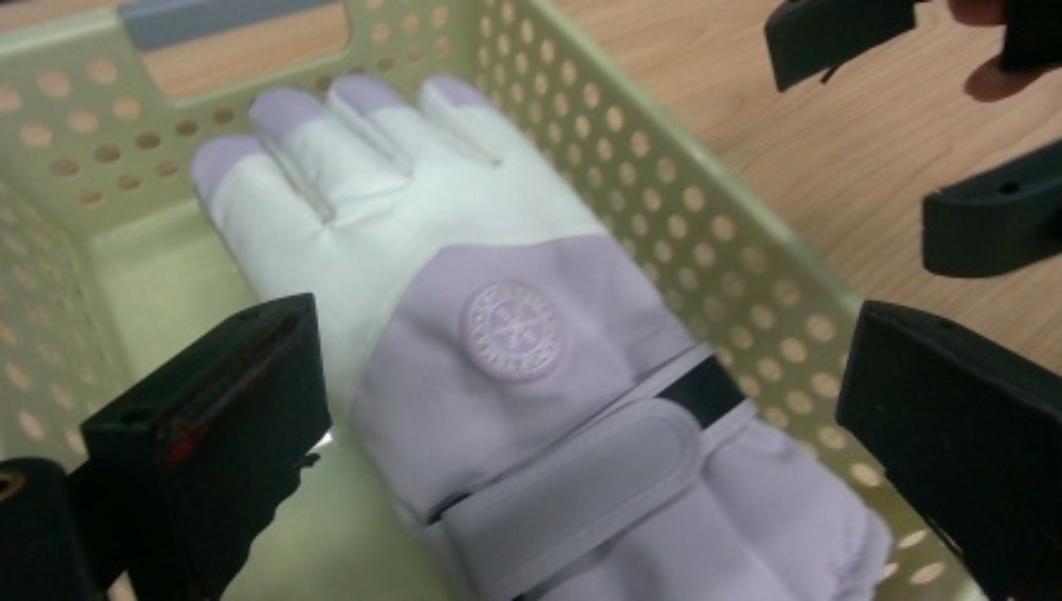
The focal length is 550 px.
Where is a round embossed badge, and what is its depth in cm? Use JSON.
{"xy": [509, 319], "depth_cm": 15.5}
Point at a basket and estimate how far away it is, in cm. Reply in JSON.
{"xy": [118, 276], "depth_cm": 22.4}
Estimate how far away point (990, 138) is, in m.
0.338
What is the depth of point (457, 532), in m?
0.137
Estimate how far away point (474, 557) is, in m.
0.134
